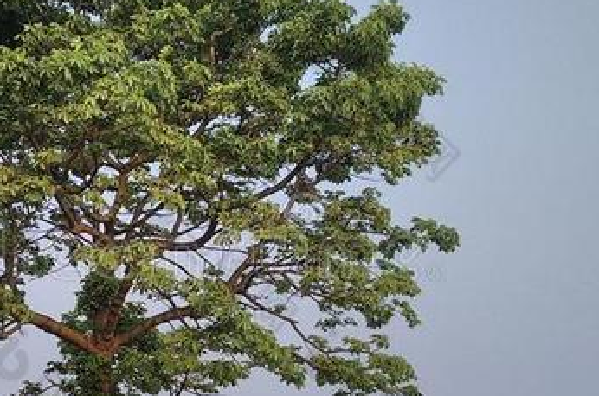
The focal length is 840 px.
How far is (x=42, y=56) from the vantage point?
1463cm

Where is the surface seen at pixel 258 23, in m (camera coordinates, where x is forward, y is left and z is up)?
(18.28, 0.89, 3.73)

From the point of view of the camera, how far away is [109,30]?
53.7 feet

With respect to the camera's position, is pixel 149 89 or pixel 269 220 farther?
pixel 269 220

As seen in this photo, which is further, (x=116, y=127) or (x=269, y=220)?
(x=269, y=220)

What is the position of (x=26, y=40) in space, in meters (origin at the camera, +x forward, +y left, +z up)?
(14.37, 4.71, 2.73)

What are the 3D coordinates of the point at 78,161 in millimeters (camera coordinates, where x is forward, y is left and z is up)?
(16598, 4408, 736)

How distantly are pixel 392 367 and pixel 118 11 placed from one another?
9.79m

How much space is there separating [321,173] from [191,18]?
4690 mm

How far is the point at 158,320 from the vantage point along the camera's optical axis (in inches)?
749

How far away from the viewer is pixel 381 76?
17.2 meters

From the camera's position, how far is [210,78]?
16.9 meters

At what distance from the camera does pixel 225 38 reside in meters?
18.6

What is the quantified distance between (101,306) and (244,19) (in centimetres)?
731

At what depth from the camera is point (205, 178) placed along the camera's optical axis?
51.6 ft

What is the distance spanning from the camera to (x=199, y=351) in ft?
55.4

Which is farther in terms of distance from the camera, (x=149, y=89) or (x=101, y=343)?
(x=101, y=343)

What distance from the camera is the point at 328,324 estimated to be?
19783 mm

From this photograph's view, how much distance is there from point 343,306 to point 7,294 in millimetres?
7458

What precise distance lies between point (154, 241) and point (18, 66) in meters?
5.81

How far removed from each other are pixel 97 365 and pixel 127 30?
7.25 meters
